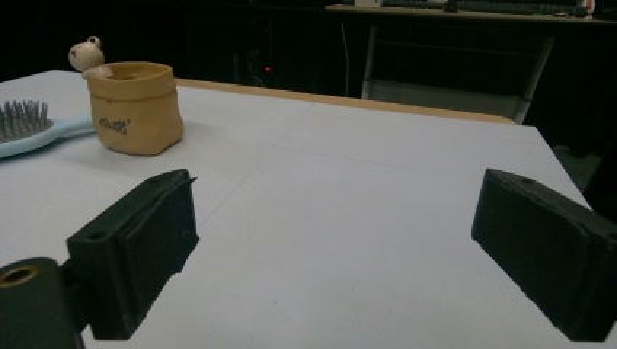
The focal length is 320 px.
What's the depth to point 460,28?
1.034 m
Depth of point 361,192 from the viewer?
0.264 m
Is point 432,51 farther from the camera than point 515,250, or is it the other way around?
point 432,51
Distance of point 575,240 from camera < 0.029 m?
no
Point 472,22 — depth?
1.013 m
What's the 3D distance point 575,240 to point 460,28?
1.180 m
